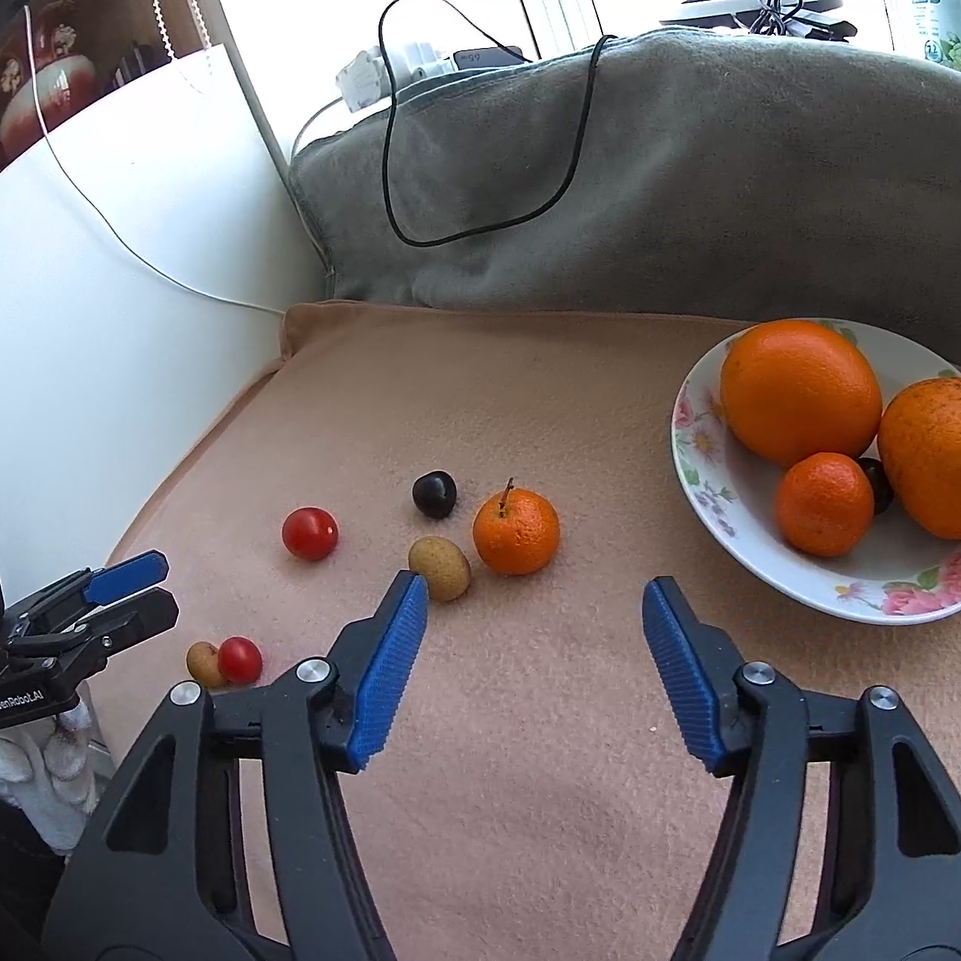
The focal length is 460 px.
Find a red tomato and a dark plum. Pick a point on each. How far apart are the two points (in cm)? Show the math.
Red tomato: at (309, 533), depth: about 22.6 cm
Dark plum: at (433, 493), depth: about 22.7 cm
Difference across the image: about 7.5 cm
Depth difference = 22.7 - 22.6 = 0.1 cm
Distance = sqrt(difference across the image^2 + depth difference^2) = sqrt(7.5^2 + 0.1^2) = 7.5 cm
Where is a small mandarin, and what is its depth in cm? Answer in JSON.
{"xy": [821, 503], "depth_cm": 13.9}
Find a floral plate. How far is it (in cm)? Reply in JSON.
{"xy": [705, 443], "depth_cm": 19.0}
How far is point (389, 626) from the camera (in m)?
0.088
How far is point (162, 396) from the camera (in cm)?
32.9
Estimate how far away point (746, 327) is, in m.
0.247
